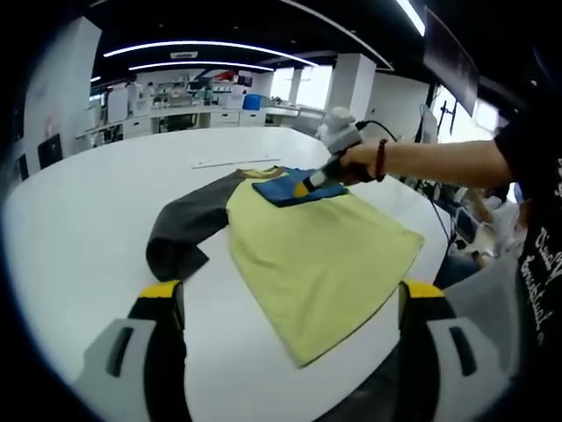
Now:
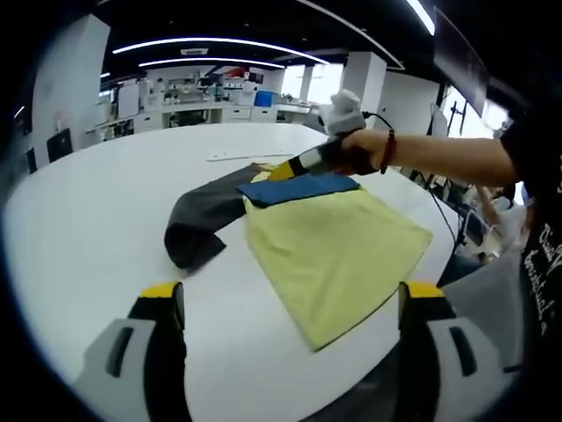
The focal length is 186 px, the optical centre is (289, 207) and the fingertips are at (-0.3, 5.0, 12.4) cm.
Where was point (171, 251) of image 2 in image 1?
[152, 264]
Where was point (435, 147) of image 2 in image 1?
[428, 153]
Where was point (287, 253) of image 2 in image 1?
[272, 265]
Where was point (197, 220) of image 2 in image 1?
[179, 232]
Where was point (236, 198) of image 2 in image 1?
[219, 208]
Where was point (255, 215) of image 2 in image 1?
[239, 226]
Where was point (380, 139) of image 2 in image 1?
[372, 152]
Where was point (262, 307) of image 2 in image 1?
[246, 322]
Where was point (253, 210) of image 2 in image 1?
[237, 221]
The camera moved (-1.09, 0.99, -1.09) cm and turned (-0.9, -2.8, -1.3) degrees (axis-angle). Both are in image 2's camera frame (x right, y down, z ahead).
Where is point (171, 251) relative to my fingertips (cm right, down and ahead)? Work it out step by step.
Match in image 1: (152, 264)
Lens distortion: too large to triangulate
Estimated depth ≈ 19.0 cm
Right of the camera ≈ -14.5 cm
Down from the camera ≈ 5.4 cm
Offset = (right, down, depth) - fingertips = (-14.5, 5.4, 19.0) - (-0.3, 5.0, 12.4) = (-14.2, 0.4, 6.6) cm
If I closed now, would that point be between the fingertips? no
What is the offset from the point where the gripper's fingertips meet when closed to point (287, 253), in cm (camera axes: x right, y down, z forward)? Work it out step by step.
Match in image 1: (272, 265)
Lens distortion: small
Corrected for the turn = (272, 265) rotated by (0.9, 2.8, 1.3) degrees = (280, 261)
Disparity in y = 261 - 253 = 8 px, too small to triangulate
Estimated depth ≈ 25.9 cm
Right of the camera ≈ -0.2 cm
Down from the camera ≈ 6.6 cm
Offset = (right, down, depth) - fingertips = (-0.2, 6.6, 25.9) - (-0.3, 5.0, 12.4) = (0.1, 1.6, 13.5) cm
If I closed now, would that point be between the fingertips? no
